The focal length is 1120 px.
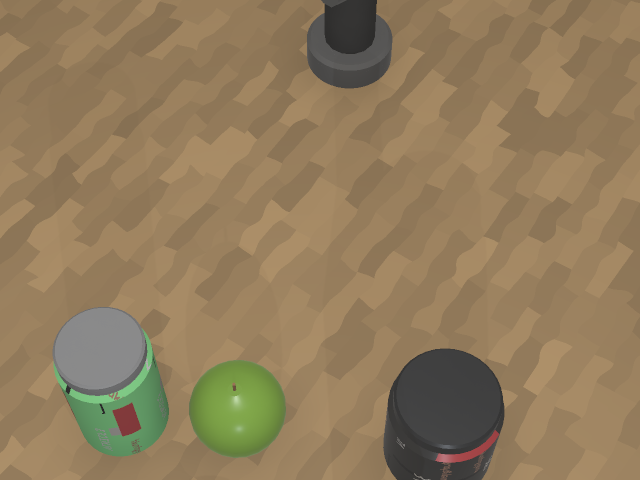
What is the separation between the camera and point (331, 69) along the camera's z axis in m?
1.11

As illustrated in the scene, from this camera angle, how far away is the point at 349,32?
1.08 metres

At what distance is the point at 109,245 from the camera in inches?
40.69

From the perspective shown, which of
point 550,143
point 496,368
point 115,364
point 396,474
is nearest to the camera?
point 115,364

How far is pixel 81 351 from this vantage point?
32.61 inches

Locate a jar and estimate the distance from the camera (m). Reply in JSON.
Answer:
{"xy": [443, 417], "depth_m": 0.827}

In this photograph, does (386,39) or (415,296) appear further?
(386,39)

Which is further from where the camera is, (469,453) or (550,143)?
(550,143)

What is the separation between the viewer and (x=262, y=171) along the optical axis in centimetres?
107.8

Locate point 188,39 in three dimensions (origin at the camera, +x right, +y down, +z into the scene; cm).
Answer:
(-13.8, -21.0, 116.9)

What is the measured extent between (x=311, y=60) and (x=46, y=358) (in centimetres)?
39.7

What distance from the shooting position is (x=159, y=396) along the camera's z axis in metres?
0.89

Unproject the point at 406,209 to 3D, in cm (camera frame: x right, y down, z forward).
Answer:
(8.2, -2.9, 105.4)

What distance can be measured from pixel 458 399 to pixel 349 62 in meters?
0.41

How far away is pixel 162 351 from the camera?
0.97m

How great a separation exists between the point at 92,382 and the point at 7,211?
30.2cm

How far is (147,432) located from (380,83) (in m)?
0.44

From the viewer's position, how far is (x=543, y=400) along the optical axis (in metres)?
0.95
